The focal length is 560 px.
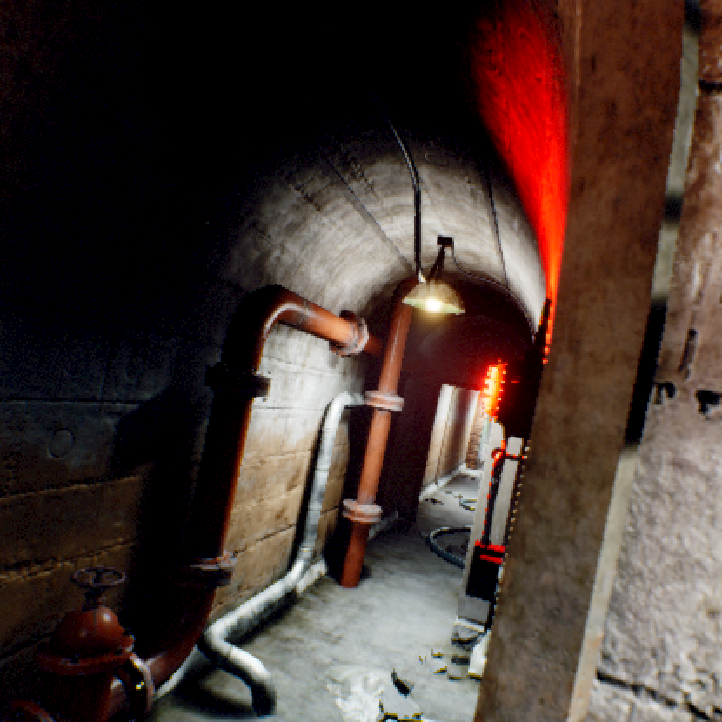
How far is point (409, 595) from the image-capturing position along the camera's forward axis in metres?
5.13

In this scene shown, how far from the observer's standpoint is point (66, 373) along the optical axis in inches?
85.2

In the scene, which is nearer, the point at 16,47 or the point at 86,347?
the point at 16,47

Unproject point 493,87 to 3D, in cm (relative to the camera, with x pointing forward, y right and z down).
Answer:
(181, 43, -86)

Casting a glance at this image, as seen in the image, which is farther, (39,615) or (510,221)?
(510,221)

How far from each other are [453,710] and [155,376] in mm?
2669

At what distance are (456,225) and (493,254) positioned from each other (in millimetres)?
435

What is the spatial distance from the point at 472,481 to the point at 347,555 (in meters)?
9.56

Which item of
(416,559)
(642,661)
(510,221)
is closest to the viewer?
(642,661)

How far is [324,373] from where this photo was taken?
15.2 feet

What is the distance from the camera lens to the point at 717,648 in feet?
1.81

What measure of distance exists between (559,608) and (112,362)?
7.13 ft

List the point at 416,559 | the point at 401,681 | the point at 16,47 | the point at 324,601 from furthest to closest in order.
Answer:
the point at 416,559 > the point at 324,601 > the point at 401,681 > the point at 16,47

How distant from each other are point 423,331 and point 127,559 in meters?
5.10

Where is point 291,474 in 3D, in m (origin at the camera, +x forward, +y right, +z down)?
(4.33, -0.53, 0.90)

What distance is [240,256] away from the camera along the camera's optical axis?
10.1 ft

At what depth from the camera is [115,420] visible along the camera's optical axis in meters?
2.44

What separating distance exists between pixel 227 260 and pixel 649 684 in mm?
2747

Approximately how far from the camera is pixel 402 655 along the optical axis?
3914 millimetres

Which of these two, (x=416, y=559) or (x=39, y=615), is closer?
(x=39, y=615)

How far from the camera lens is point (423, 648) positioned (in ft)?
13.4

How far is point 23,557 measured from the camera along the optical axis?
2.10 metres

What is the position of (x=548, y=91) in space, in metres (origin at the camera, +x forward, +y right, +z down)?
(1.25, 0.42, -0.59)
